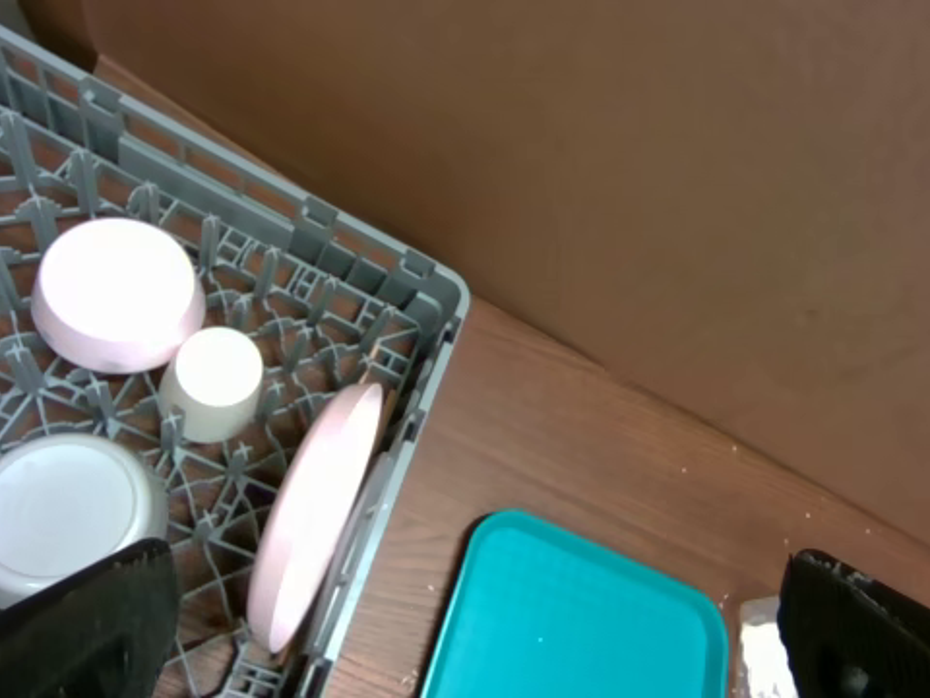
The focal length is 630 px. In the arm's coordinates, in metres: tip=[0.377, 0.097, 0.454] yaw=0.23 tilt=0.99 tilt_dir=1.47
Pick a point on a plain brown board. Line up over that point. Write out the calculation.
Plain brown board: pixel (762, 190)
Spot straight below the gripper: (205, 635)
Error right in the picture: about 0.289 m
Error up in the picture: about 0.288 m
Picture right, in the arm's axes = (cos(yaw), sin(yaw)) = (cos(0.23), sin(0.23)) = (0.974, 0.228)
Picture up, in the arm's axes = (-sin(yaw), cos(yaw)) = (-0.228, 0.974)
Move = error right * picture right + error up * picture up = 0.289 * (0.974, 0.228) + 0.288 * (-0.228, 0.974) = (0.216, 0.346) m
New position = tip + move = (0.377, 0.097) + (0.216, 0.346) = (0.593, 0.443) m
Length of the move = sqrt(0.216^2 + 0.346^2) = 0.408 m
Already lined up (within 0.02 m)? 0.408 >= 0.02, so no
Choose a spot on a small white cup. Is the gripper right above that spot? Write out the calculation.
Small white cup: pixel (212, 379)
Spot straight below the gripper: (205, 635)
Error right in the picture: about -0.034 m
Error up in the picture: about 0.157 m
Picture right, in the arm's axes = (cos(yaw), sin(yaw)) = (cos(0.23), sin(0.23)) = (0.974, 0.228)
Picture up, in the arm's axes = (-sin(yaw), cos(yaw)) = (-0.228, 0.974)
Move = error right * picture right + error up * picture up = -0.034 * (0.974, 0.228) + 0.157 * (-0.228, 0.974) = (-0.069, 0.145) m
New position = tip + move = (0.377, 0.097) + (-0.069, 0.145) = (0.308, 0.242) m
Length of the move = sqrt((-0.069)^2 + 0.145^2) = 0.161 m
Lined up (within 0.02 m)? 0.161 >= 0.02, so no
